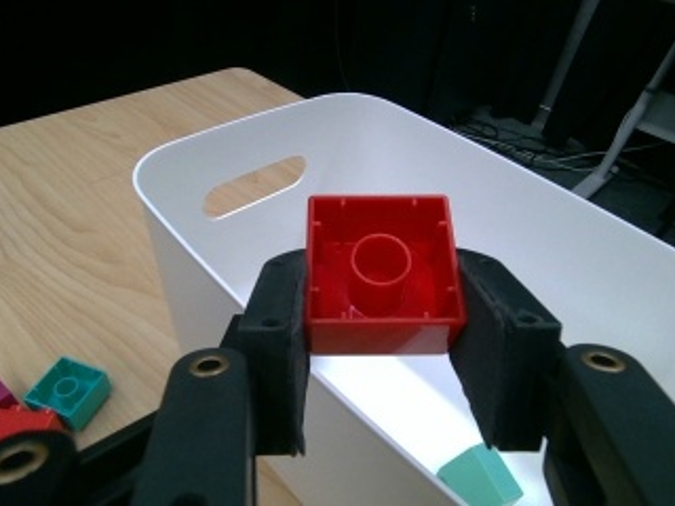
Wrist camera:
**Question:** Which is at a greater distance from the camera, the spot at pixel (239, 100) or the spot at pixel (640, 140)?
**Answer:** spot at pixel (640, 140)

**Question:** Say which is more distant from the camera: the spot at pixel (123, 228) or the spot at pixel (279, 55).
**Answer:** spot at pixel (279, 55)

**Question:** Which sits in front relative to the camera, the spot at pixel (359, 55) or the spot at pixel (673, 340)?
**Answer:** spot at pixel (673, 340)

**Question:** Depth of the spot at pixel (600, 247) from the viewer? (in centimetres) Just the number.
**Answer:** 24.8

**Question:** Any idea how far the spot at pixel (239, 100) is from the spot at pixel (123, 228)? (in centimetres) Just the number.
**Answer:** 27.8

